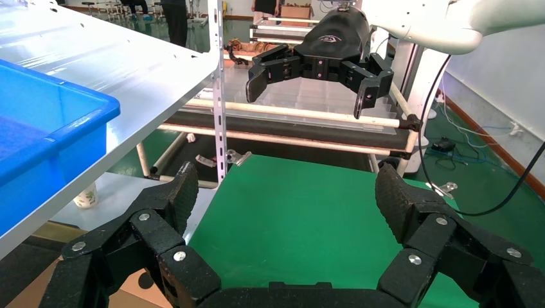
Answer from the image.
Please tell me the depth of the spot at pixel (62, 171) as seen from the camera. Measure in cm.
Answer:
25.7 cm
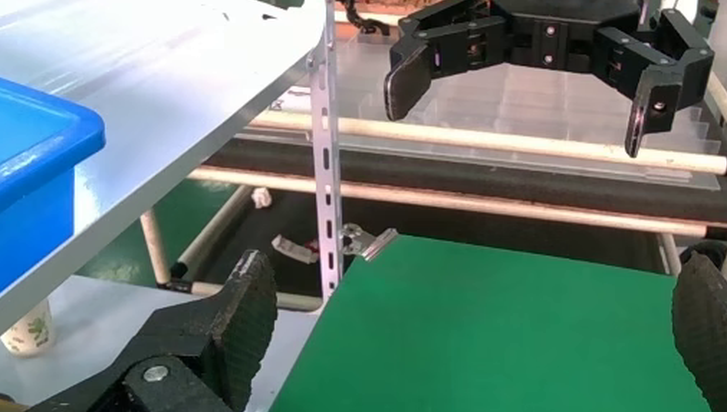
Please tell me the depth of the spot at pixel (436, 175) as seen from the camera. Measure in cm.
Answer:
112.6 cm
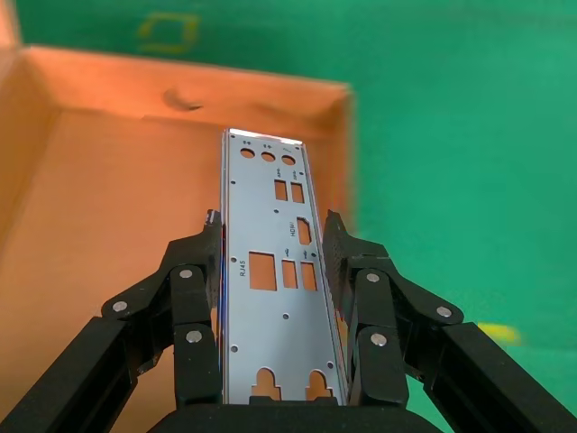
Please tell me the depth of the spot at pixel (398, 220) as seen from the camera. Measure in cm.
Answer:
28.9 cm
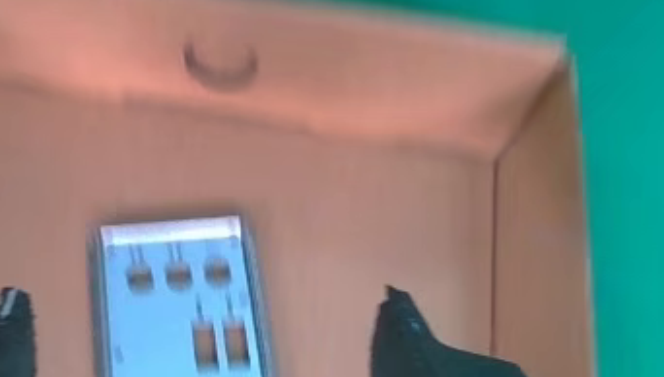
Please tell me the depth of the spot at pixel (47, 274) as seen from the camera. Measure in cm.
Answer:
30.0 cm
